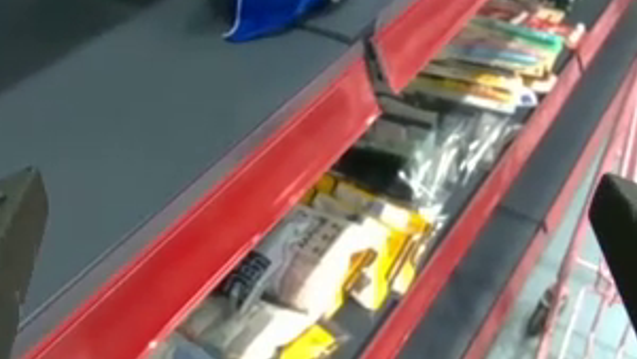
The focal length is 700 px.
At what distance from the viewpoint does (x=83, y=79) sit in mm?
398

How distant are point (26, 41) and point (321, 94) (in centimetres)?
19.2

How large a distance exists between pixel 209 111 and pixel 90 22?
137mm

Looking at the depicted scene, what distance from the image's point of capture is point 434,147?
3.172 feet

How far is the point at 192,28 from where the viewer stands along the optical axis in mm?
450

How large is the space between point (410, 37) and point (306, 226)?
359mm

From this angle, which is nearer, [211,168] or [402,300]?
[211,168]

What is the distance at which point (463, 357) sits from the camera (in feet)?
3.93

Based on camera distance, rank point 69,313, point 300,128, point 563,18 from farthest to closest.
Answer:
point 563,18
point 300,128
point 69,313

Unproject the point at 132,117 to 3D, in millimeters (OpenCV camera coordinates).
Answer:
(-100, -32, 368)

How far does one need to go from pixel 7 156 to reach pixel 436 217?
61.8 centimetres

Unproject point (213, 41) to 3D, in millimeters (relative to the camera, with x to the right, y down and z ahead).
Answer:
(-67, -85, 435)

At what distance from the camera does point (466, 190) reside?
0.96m

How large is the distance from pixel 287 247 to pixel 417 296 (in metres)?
0.19

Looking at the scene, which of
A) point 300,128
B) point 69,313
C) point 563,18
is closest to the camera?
point 69,313

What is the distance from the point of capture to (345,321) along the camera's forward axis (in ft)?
2.62

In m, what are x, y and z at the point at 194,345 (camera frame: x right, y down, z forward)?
(-0.132, 0.175, 0.716)

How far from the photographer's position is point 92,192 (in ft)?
1.05

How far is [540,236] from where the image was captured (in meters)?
1.45

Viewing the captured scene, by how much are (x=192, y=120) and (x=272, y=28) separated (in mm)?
102

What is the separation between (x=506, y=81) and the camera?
44.85 inches

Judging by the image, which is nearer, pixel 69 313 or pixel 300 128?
pixel 69 313

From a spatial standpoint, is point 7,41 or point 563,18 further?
point 563,18
